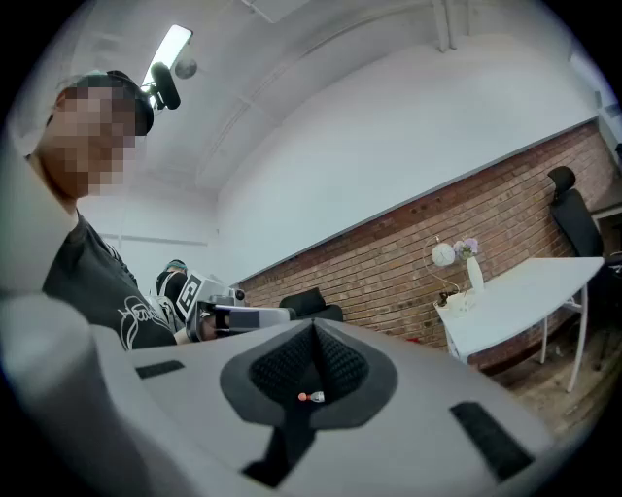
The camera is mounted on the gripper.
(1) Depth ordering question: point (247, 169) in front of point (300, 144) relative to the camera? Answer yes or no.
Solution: no
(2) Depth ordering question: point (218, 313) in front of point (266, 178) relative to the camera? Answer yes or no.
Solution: yes
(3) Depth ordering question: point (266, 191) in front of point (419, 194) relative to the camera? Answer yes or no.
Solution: no
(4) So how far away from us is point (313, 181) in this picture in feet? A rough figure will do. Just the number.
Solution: 4
